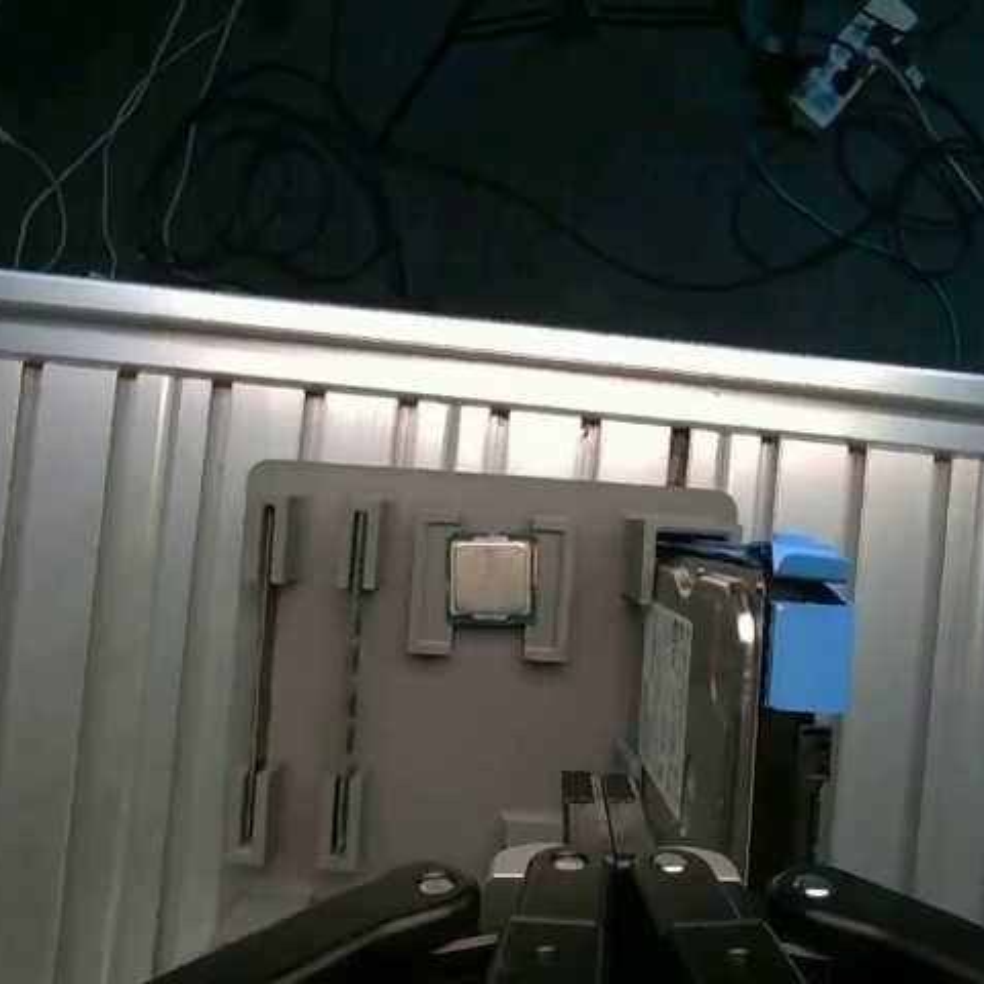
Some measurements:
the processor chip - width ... 0.034 metres
